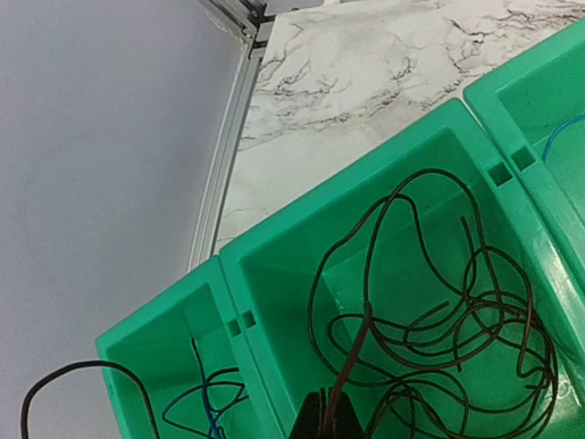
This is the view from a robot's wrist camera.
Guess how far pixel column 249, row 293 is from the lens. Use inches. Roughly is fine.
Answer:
6
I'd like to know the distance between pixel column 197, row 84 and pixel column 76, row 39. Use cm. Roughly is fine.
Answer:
13
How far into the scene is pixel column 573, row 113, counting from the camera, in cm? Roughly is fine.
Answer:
16
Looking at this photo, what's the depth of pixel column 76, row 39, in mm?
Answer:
230
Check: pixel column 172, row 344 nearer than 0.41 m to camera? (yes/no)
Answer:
Yes.
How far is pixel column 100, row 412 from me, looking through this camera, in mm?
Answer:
277
